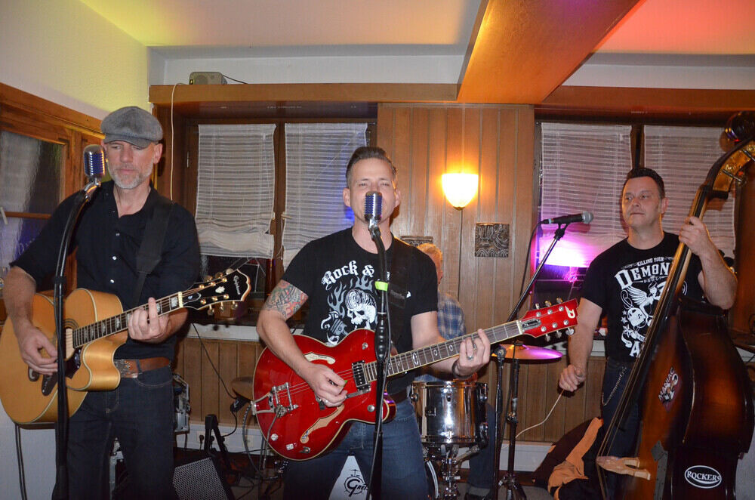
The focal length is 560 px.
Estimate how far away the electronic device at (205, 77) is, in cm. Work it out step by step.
Endpoints: (188, 78), (226, 78)
Real size ≈ 23.6 cm
Apparent size = 226 − 188 = 38 px
Depth = focal length × real size ÷ apparent size = 560 × 23.6 ÷ 38 = 347.8 cm
